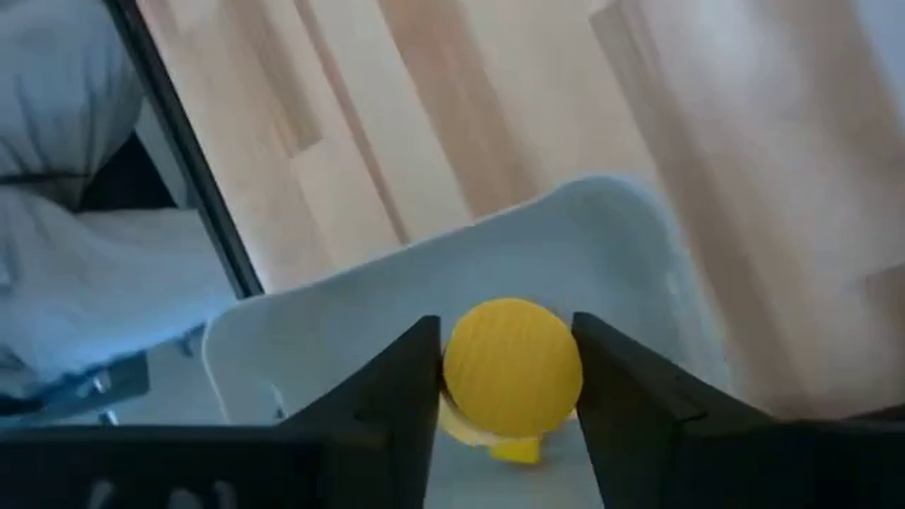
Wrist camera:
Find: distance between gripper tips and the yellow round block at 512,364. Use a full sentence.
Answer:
The gap between the jaw tips and the yellow round block at 512,364 is about 1.9 cm.
